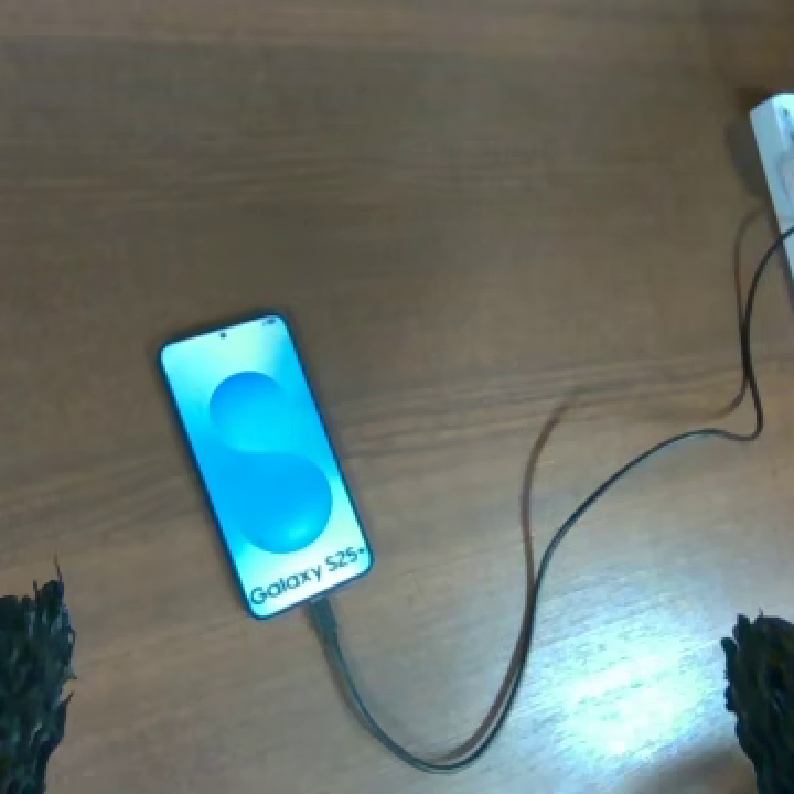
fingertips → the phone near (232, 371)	12.7 inches
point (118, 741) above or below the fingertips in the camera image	below
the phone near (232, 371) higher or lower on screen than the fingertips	higher
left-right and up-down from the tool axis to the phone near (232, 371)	3.9 inches left, 3.5 inches down
